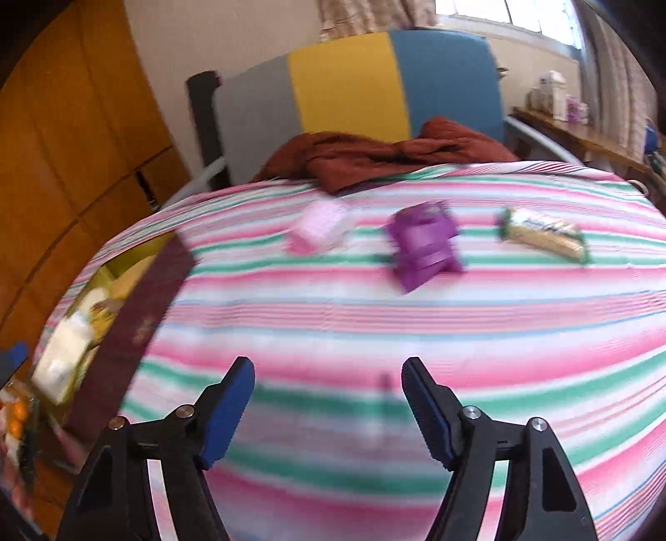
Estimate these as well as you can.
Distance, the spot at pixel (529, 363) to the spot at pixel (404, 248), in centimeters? Close to 13.0cm.
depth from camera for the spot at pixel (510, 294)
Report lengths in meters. Close to 0.169m.
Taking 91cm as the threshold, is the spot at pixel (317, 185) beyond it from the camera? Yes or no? no
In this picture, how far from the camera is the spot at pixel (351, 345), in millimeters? Looks like 173mm.
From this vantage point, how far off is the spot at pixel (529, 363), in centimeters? Maybe 12.7cm.
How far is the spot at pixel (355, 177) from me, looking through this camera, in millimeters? The spot at pixel (355, 177) sits about 318mm away.
